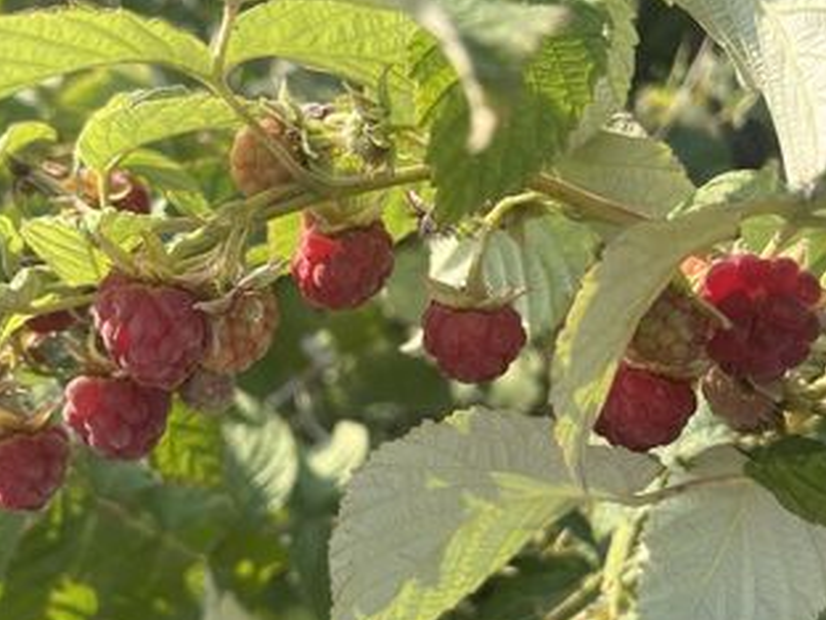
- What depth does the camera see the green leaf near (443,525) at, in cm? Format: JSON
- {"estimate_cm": 40.3}
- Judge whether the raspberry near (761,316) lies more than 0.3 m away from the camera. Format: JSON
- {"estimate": true}
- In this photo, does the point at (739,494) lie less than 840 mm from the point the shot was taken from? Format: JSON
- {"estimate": true}
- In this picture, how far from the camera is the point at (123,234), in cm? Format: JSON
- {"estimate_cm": 38.5}
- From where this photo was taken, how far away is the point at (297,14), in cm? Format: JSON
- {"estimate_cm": 36.9}
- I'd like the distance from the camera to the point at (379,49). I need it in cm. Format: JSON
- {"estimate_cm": 37.5}
